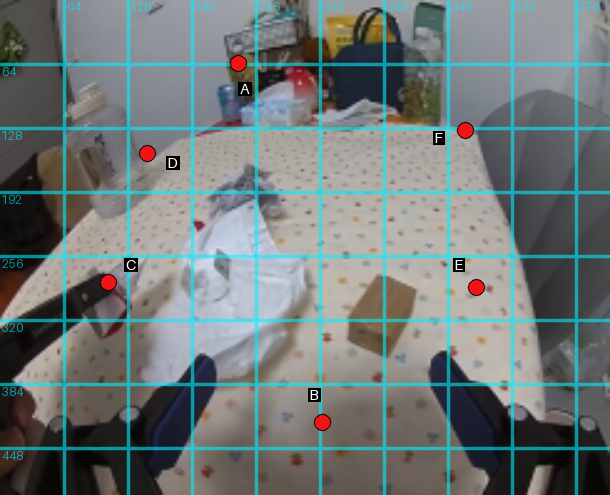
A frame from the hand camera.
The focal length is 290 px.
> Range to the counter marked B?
14.8 cm
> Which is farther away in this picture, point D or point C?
point D
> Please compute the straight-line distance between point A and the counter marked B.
89.3 cm
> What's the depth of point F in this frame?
87.6 cm
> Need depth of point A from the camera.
71.5 cm
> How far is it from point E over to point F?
92.9 cm
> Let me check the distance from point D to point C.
140.9 cm
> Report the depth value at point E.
20.8 cm
